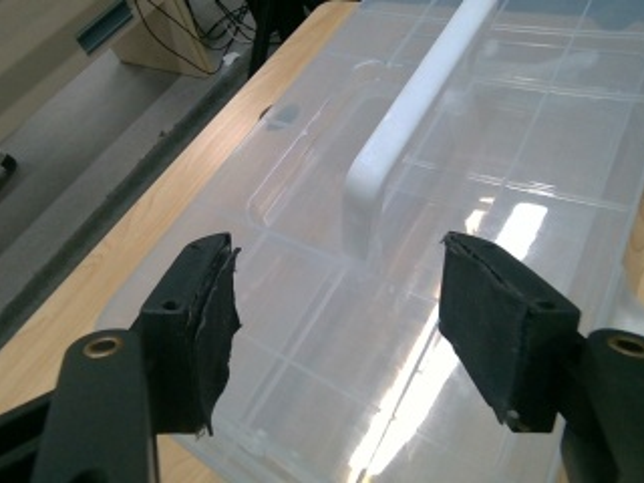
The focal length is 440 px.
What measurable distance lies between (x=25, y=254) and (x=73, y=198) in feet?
0.80

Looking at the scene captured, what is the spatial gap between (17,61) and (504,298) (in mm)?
1472

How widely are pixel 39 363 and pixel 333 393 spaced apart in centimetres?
28.3

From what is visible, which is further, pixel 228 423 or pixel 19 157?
pixel 19 157

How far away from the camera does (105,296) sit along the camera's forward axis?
0.42 meters

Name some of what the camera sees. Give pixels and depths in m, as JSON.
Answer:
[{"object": "white carry handle", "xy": [411, 111], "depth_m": 0.160}]

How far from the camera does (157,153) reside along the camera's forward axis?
4.914 ft

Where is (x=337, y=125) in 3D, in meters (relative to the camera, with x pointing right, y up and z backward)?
(0.016, 0.128, -0.485)

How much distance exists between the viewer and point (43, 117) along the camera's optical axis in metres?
1.80

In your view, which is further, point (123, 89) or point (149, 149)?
point (123, 89)

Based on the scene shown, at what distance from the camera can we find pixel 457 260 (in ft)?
0.31

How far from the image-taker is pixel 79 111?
1767 millimetres

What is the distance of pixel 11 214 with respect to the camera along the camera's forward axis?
58.17 inches

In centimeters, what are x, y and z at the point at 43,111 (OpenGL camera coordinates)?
(-122.4, 57.0, -183.1)

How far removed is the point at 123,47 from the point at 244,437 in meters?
1.96

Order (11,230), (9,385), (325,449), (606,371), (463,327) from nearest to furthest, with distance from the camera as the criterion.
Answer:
(606,371) → (463,327) → (325,449) → (9,385) → (11,230)

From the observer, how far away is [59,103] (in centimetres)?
183.7

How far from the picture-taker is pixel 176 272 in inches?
3.28
